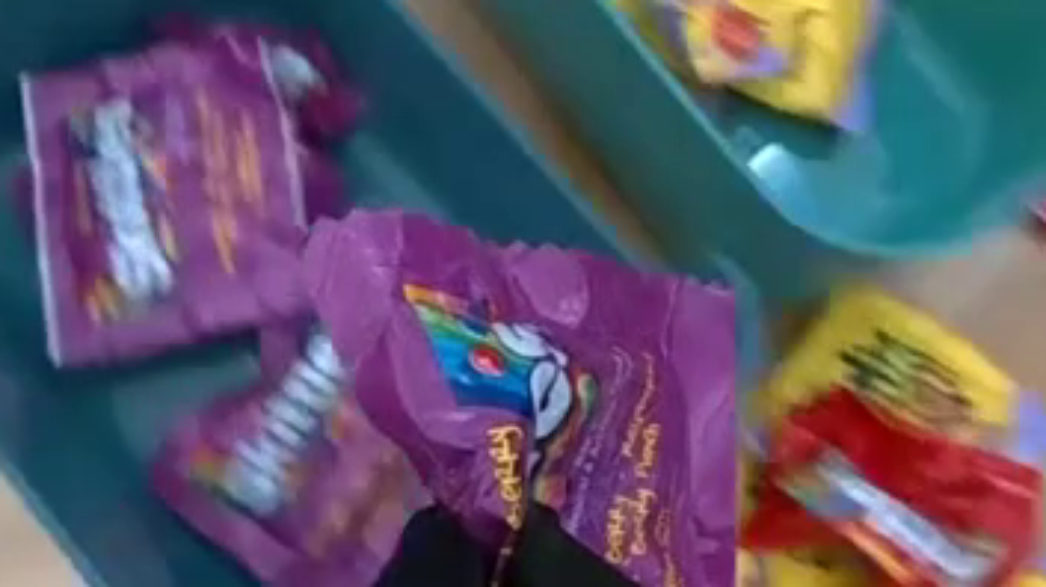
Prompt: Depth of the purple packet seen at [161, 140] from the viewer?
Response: 26.1 centimeters.

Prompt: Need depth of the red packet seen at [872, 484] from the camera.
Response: 24.0 centimeters.

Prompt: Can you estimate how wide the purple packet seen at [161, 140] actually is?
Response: 7.2 centimeters.

